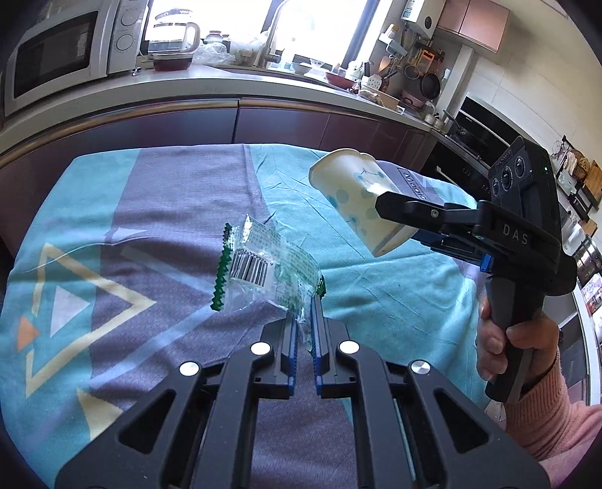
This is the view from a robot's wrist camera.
1. The surface at x=415, y=260 closer than 8 in to the lens? Reply YES or NO.
NO.
2. Which has the lower depth value, the surface at x=318, y=59 or the surface at x=264, y=193?
The surface at x=264, y=193.
3. Tell me how far into the scene the surface at x=145, y=389 sits, measured from the camera.
~3.8 in.
4. I want to know how far the surface at x=448, y=315 is from the camera.
~8.6 in.
5. Estimate how far the surface at x=415, y=260 lies from the surface at x=318, y=59 in the physical scene.
~59.6 in.
6. Between the surface at x=397, y=284 and the surface at x=151, y=255, how far is it?
~9.4 in.
